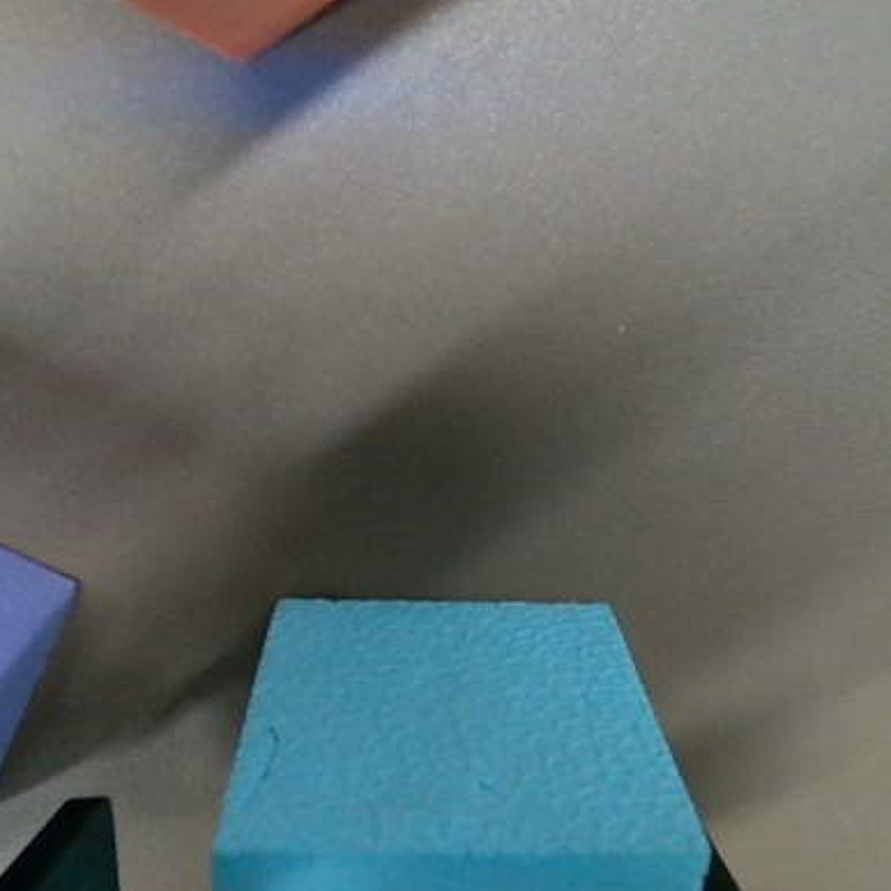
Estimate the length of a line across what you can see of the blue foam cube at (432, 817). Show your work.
True size ≈ 5.8 cm
Endpoints: (219, 817), (698, 817)
Apparent size = 698 − 219 = 479 px
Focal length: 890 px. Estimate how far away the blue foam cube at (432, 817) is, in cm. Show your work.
Depth = focal length × true size ÷ apparent size = 890 × 5.8 ÷ 479 = 10.8 cm
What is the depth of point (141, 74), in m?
0.12
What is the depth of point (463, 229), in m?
0.13
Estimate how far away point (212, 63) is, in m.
0.12
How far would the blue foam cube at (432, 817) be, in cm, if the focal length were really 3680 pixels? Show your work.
Depth = focal length × true size ÷ apparent size = 3680 × 5.8 ÷ 479 = 44.6 cm
